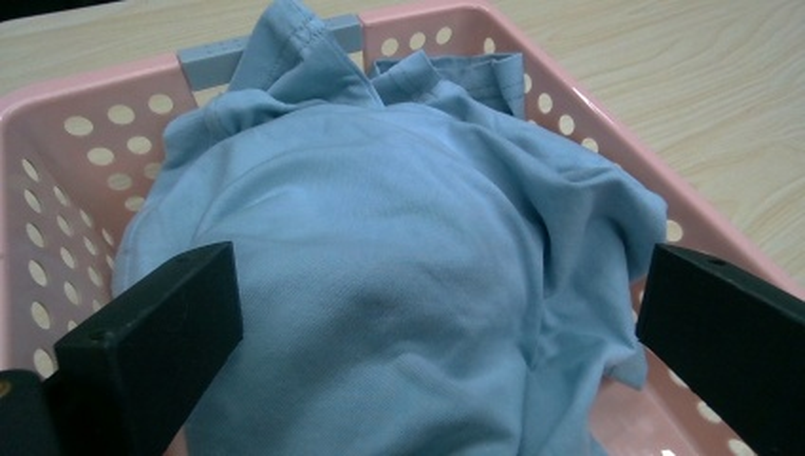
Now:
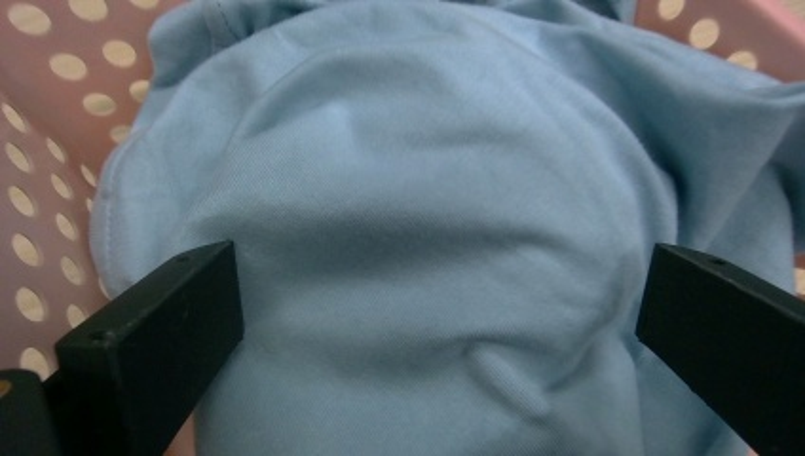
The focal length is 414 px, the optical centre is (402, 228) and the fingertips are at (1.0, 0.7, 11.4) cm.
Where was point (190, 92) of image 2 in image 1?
[193, 173]
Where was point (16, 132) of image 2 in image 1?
[62, 206]
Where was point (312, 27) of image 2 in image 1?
[281, 128]
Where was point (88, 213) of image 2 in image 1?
[108, 266]
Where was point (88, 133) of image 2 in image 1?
[109, 204]
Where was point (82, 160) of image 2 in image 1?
[103, 225]
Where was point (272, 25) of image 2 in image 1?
[254, 126]
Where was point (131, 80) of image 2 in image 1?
[146, 163]
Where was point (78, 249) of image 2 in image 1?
[102, 293]
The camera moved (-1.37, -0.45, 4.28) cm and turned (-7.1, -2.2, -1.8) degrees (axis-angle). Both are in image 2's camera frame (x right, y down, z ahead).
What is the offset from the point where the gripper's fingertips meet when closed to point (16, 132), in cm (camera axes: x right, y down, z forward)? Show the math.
Match in image 1: (62, 206)
Lens distortion: small
With the camera's turn undone = (62, 206) rotated by (7.1, 2.2, 1.8) degrees = (84, 145)
Shift in x = 84 - 16 = 68 px
Pixels from centre = 84 - 402 = -318 px
Depth = (focal length × move right - pixels from centre × move ahead) / shift = (414 × (-1.37) - (-318) × 4.28) / 68 = (-567.18 - (-1361.04)) / 68 = 793.86 / 68 = 11.7 cm
Right of the camera = (x - centre x) × depth / focal length = (16 - 402) × 11.7 / 414 = -10.9 cm
Down from the camera = (y - centre y) × depth / focal length = (132 - 228) × 11.7 / 414 = -2.7 cm
From the fingertips = (right, down, depth) - fingertips = (-10.9, -2.7, 11.7) - (1.0, 0.7, 11.4) = (-11.9, -3.4, 0.3) cm
Would the fingertips close on that exact spot? no
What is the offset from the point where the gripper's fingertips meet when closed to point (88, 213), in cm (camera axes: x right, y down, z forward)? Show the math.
Match in image 1: (108, 266)
Lens distortion: small
With the camera's turn undone = (108, 266) rotated by (7.1, 2.2, 1.8) degrees = (132, 206)
Shift in x = 132 - 88 = 44 px
Pixels from centre = 132 - 402 = -270 px
Depth = (focal length × move right - pixels from centre × move ahead) / shift = (414 × (-1.37) - (-270) × 4.28) / 44 = (-567.18 - (-1155.6)) / 44 = 588.42 / 44 = 13.4 cm
Right of the camera ≈ -10.3 cm
Down from the camera ≈ -0.5 cm
From the fingertips = (right, down, depth) - fingertips = (-10.3, -0.5, 13.4) - (1.0, 0.7, 11.4) = (-11.3, -1.2, 2.0) cm
Would the fingertips close on that exact spot? no
